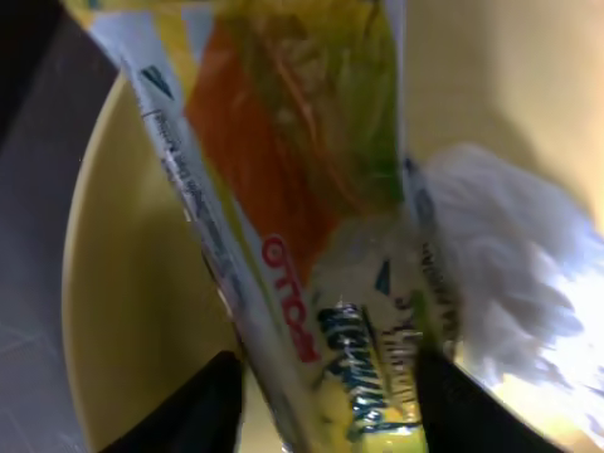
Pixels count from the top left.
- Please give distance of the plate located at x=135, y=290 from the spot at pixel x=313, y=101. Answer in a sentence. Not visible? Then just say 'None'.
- A straight line from the plate located at x=135, y=290 to the spot at pixel x=313, y=101 would be 5.4 cm long.
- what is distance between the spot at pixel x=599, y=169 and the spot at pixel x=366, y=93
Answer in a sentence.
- Taking depth into account, the spot at pixel x=599, y=169 and the spot at pixel x=366, y=93 are 9.3 cm apart.
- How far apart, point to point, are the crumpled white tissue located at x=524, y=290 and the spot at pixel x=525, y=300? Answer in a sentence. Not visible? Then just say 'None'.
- The direct distance between the crumpled white tissue located at x=524, y=290 and the spot at pixel x=525, y=300 works out to 0.3 cm.
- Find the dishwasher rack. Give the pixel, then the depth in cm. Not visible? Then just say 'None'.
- None
